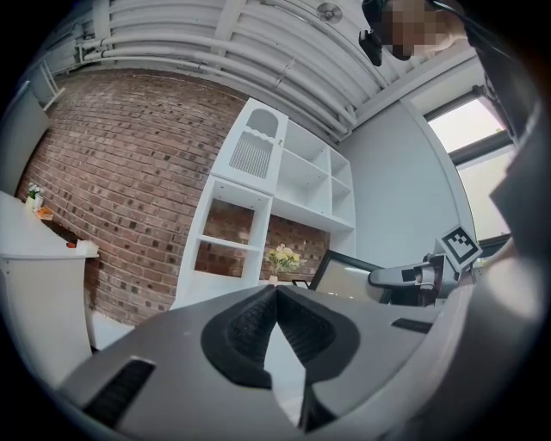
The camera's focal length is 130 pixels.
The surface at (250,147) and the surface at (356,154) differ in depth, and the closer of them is the surface at (250,147).
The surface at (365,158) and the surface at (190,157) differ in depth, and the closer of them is the surface at (190,157).
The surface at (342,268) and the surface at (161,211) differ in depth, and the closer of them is the surface at (342,268).
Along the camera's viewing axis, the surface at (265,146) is 62.8 centimetres out.
